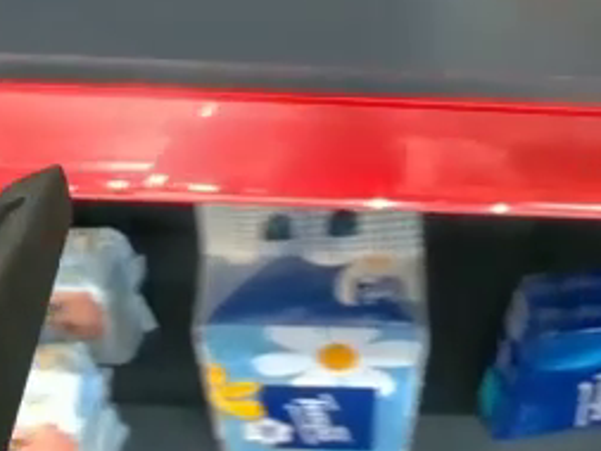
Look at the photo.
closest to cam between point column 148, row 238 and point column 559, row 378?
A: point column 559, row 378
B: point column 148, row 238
A
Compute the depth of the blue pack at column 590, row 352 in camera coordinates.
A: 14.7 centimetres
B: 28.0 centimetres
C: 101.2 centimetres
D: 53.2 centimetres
D
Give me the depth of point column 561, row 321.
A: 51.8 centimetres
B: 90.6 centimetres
A
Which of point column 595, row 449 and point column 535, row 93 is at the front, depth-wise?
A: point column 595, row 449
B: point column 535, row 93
B
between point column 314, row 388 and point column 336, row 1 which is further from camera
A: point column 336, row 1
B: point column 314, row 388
B
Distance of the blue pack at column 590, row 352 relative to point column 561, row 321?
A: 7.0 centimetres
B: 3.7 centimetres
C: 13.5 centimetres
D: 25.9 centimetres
B
